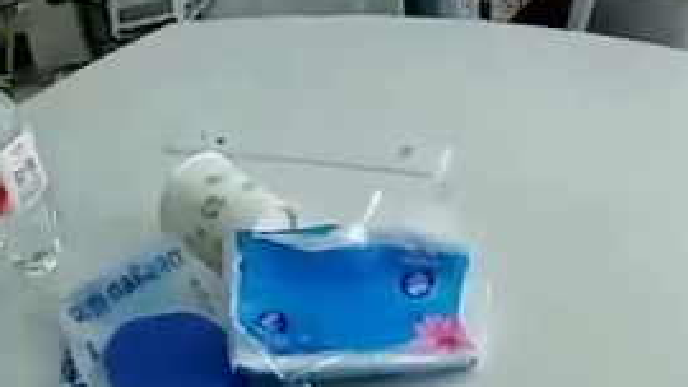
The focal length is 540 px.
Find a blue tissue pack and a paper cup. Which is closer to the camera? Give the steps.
Blue tissue pack: pixel (327, 301), depth ≈ 30.7 cm
Paper cup: pixel (207, 199), depth ≈ 38.2 cm
Comparison: 30.7 < 38.2
Answer: blue tissue pack
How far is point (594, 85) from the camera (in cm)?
67.5
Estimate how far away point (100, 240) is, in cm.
47.8
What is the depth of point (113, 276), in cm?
39.3
